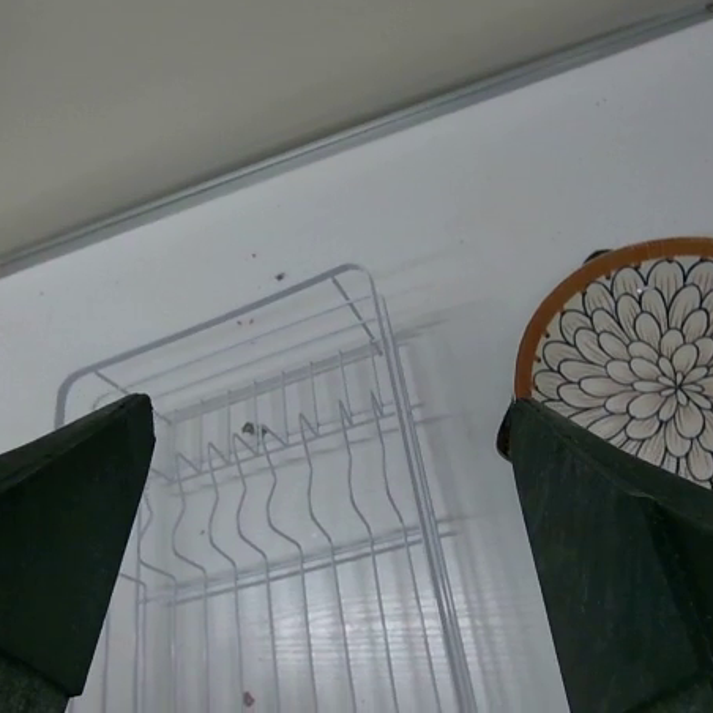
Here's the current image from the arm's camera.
(1) How much does the wrist need to advance for the fingertips to be even with the rack at (284, 586) (inches)?
Solution: 3.3 in from the fingertips.
(2) Gripper needs to go left or right to reach the rack at (284, 586)?
Solution: The rack at (284, 586)? left.
(3) Along the line the hand is pointing, how far ahead of the fingertips does the brown-and-white radial-patterned plate at (688, 349) lie (inches)?
Solution: It's 7.3 in.
(4) Would a move to the left bring the gripper in line with the brown-and-white radial-patterned plate at (688, 349)?
Solution: No
